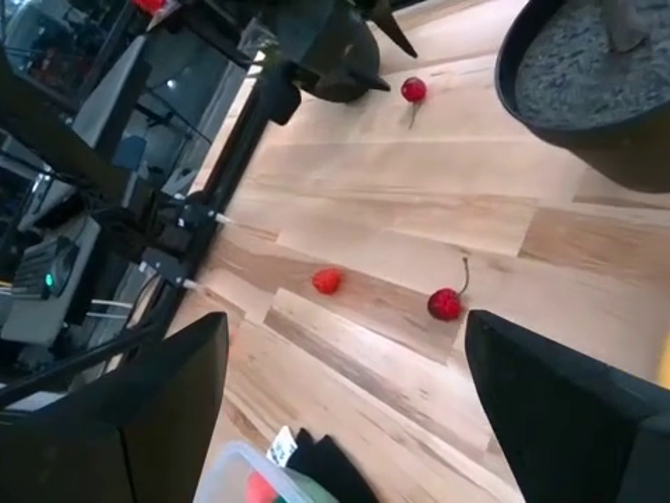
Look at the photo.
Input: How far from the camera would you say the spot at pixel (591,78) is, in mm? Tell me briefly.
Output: The estimated depth of the spot at pixel (591,78) from the camera is 228 mm.
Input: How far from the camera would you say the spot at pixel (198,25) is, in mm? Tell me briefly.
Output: The estimated depth of the spot at pixel (198,25) from the camera is 2549 mm.
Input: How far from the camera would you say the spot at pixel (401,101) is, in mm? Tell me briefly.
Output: The estimated depth of the spot at pixel (401,101) from the camera is 468 mm.
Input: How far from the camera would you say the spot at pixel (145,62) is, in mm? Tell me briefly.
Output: The estimated depth of the spot at pixel (145,62) from the camera is 1095 mm.
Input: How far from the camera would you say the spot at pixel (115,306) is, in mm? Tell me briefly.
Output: The estimated depth of the spot at pixel (115,306) from the camera is 2570 mm.
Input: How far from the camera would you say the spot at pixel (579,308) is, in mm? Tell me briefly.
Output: The estimated depth of the spot at pixel (579,308) from the camera is 269 mm.
